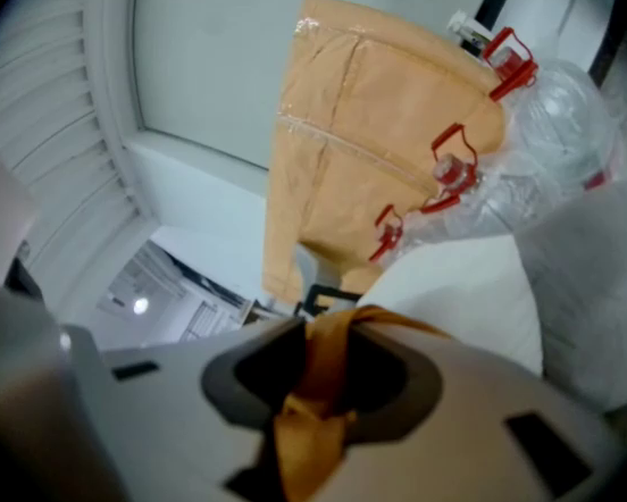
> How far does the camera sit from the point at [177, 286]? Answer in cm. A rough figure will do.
548 centimeters
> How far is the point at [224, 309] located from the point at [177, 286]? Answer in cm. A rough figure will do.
207 centimeters
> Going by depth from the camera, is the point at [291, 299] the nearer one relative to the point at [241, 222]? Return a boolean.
False
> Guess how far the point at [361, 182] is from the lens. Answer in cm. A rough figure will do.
58 centimeters
